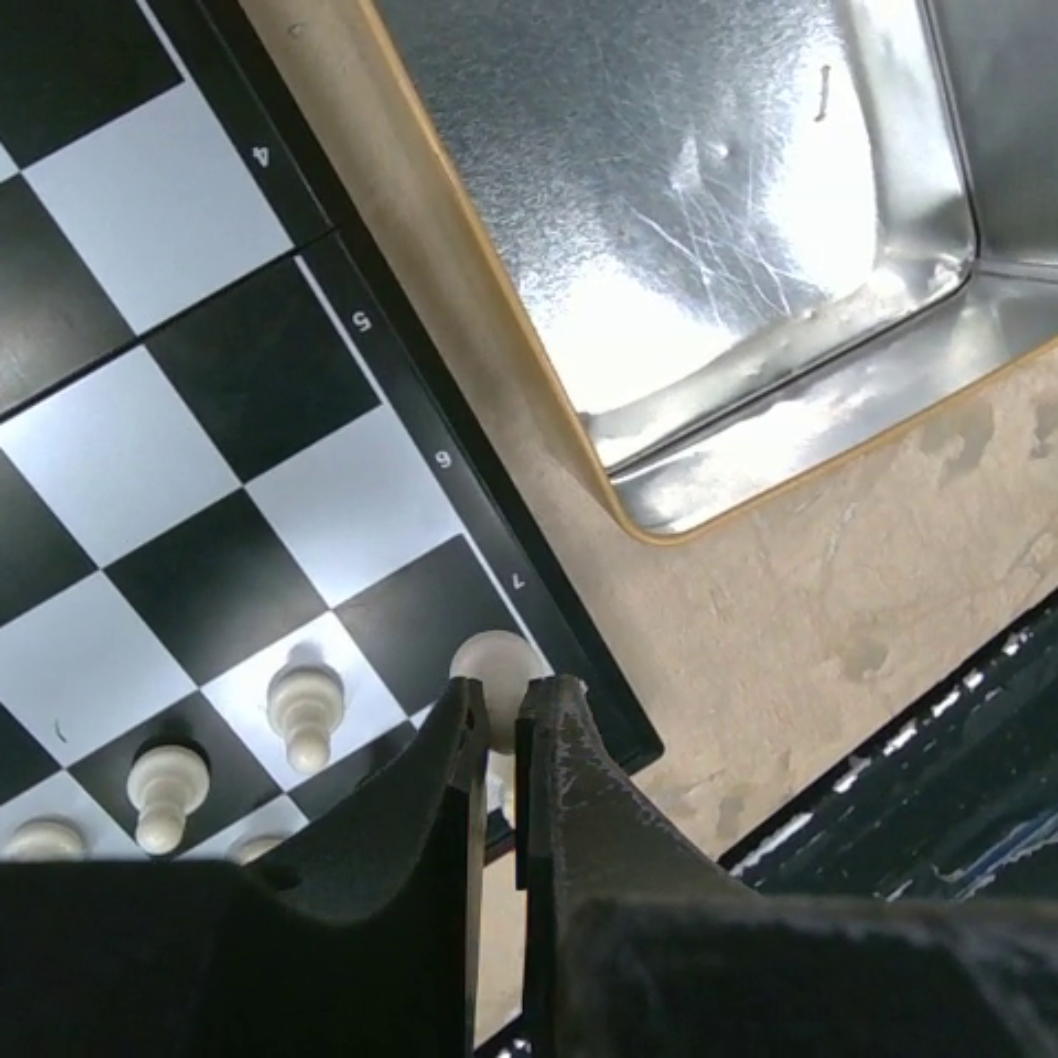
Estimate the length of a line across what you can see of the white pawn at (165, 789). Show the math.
True span ≈ 2.2 cm
Edges: (139, 842), (186, 747)
Span in the image = √((186 − 139)² + (842 − 747)²) = 106 px
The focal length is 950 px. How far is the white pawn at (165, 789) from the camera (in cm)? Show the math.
Depth = focal length × true span / span in the image = 950 × 2.2 / 106 = 19.7 cm
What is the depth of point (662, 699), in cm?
24.6
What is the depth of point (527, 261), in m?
0.197
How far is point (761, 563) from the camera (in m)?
0.240
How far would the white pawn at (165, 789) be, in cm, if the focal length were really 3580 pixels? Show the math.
Depth = focal length × true span / span in the image = 3580 × 2.2 / 106 = 74.3 cm
